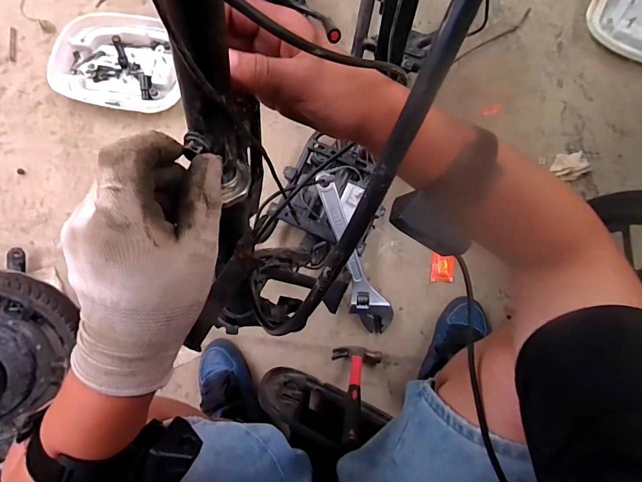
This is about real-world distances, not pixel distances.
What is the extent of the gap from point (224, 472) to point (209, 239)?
1.055ft

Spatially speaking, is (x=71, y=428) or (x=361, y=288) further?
(x=361, y=288)

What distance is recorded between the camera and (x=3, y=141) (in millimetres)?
1016

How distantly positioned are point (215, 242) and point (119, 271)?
0.055m

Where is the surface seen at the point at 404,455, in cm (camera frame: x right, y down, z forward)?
(9.8, 25.2, 42.8)

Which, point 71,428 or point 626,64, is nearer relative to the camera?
point 71,428

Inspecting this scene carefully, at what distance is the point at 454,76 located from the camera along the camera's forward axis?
1.084 m

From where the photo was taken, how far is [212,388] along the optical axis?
758mm

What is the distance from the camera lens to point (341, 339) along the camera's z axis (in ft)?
2.766

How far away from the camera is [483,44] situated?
1.082m

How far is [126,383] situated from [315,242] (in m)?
0.627

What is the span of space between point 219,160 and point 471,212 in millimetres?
239

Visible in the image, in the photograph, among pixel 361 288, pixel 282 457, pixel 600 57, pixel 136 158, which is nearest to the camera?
pixel 136 158

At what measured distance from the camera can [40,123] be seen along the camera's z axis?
3.363 ft

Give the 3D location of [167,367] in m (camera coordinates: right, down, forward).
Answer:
(-0.098, 0.081, 0.232)

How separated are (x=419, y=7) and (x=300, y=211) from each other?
0.794 metres

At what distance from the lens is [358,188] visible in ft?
2.752

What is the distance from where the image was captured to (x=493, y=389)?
32.7cm

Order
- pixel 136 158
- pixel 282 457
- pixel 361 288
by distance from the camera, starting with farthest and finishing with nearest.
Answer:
pixel 361 288 > pixel 282 457 > pixel 136 158

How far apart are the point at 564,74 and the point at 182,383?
1.355 m

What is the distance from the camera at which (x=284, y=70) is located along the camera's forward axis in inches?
8.82

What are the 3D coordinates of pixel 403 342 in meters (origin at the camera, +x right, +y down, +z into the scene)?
(0.193, 0.236, 0.846)

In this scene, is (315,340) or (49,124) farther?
(49,124)
